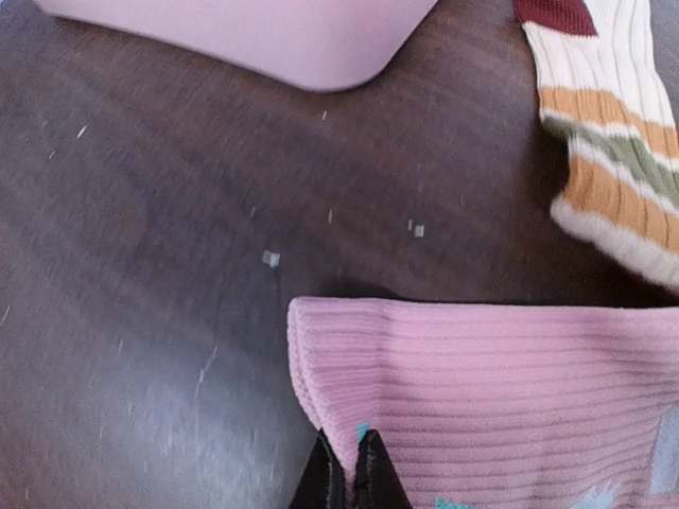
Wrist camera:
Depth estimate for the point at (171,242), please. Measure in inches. 4.7
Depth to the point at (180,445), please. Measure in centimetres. 10.1
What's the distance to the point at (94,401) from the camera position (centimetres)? 10.5
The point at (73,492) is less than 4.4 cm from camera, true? no
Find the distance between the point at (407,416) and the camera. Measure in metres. 0.089
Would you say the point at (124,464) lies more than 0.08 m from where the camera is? yes
